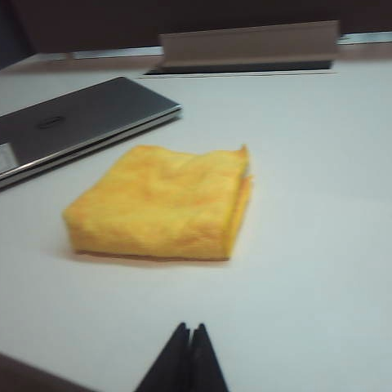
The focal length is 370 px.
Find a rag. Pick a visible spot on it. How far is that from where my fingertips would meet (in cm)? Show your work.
Where the fingertips would meet: at (193, 339), depth ~ 9.6 cm
Rag: at (162, 203), depth ~ 34.5 cm
Forward = object depth - fingertip depth = 34.5 - 9.6 = 24.9 cm
Right of the fingertips ~ -5.2 cm
Down from the fingertips ~ -2.9 cm
Straight-line distance = sqrt(forward**2 + right**2 + down**2) = sqrt(24.9**2 + (-5.2)**2 + (-2.9)**2) = 25.6 cm
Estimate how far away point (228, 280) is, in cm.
28.0
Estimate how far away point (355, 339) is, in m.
0.23
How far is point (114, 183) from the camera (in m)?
0.37
